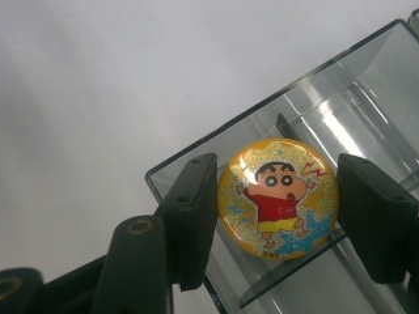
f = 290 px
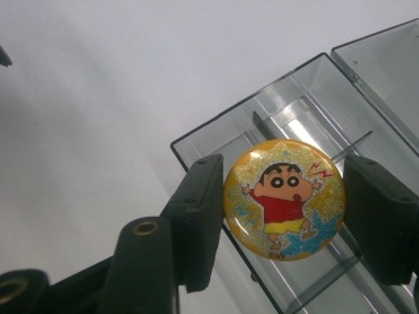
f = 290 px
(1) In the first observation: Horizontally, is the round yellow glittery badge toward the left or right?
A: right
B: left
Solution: A: right
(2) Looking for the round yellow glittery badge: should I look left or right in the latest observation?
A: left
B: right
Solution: B: right
